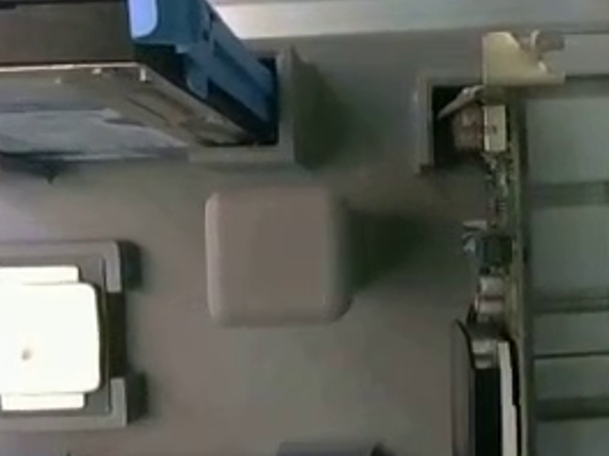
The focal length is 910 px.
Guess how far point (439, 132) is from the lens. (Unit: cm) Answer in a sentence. From the lens, point (439, 132) is about 30 cm away.
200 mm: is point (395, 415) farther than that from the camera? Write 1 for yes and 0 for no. 1
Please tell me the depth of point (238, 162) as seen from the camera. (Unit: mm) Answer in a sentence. Relative to the camera, point (238, 162) sits at a depth of 331 mm.
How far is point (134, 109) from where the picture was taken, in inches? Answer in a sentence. Looking through the camera, point (134, 109) is about 9 in away.
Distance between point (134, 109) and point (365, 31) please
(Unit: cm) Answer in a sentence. Point (134, 109) and point (365, 31) are 13 cm apart.
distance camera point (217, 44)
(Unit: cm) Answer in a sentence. From where the picture was taken, point (217, 44) is about 23 cm away.
